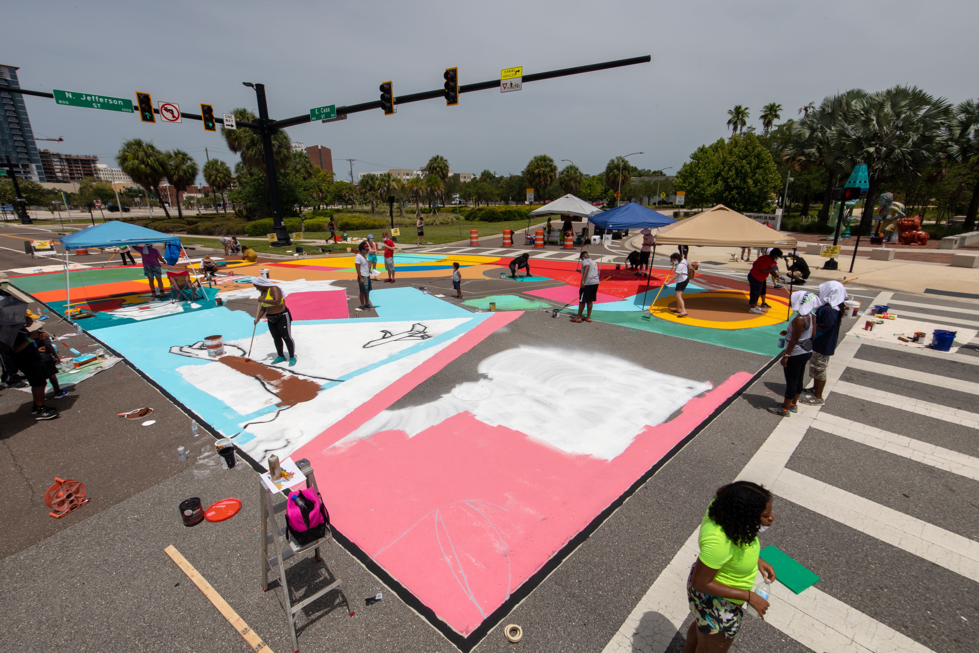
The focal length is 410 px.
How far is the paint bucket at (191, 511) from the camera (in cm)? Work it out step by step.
Edges: (187, 498), (196, 524)
True size ~ 29.3 cm
Size in pixels = sqrt((196 - 187)**2 + (524 - 498)**2) = 28 px
Depth = focal length * true size / size in pixels = 410 * 29.3 / 28 = 429.0 cm
